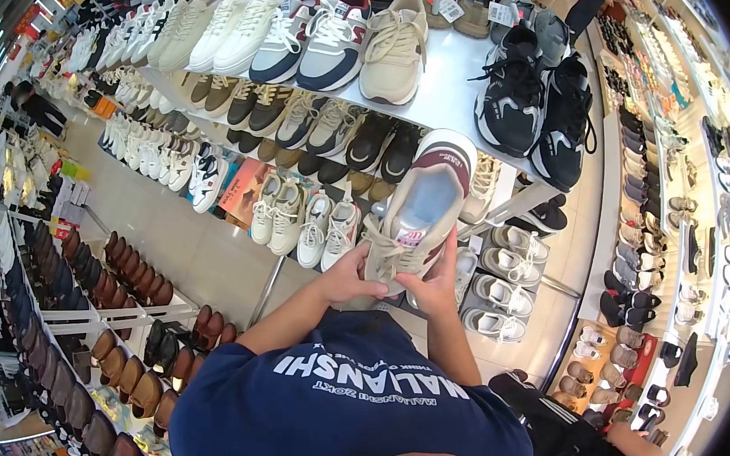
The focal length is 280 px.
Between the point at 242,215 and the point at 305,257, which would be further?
the point at 242,215

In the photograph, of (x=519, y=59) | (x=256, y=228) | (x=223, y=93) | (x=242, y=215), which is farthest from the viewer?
(x=242, y=215)

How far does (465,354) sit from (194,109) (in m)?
1.145

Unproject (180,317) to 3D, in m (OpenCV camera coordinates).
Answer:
(-1.167, 0.582, 1.387)

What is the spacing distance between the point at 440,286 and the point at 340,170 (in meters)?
0.774

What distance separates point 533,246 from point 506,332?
1.110 ft

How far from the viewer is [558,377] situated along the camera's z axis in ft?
4.598

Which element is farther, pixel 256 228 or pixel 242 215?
pixel 242 215

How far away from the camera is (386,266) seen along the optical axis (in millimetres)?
381

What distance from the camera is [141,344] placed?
94.7 cm

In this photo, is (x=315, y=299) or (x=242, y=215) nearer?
(x=315, y=299)

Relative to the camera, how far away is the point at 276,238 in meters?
0.981

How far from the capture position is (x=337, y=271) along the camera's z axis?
1.436 feet

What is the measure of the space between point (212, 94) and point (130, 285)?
1.595m

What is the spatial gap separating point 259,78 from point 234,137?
0.851m

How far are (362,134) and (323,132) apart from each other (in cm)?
11.2

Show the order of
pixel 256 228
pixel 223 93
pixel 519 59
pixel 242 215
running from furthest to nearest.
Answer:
1. pixel 242 215
2. pixel 256 228
3. pixel 223 93
4. pixel 519 59

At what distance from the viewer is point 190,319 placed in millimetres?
1440

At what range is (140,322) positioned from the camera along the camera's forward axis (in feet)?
3.264

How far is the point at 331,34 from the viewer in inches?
15.05

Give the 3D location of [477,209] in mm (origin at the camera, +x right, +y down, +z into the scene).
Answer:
(293, -47, 668)

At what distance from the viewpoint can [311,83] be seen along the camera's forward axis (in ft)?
1.322

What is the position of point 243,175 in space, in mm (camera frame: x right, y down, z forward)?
(-586, -252, 1214)
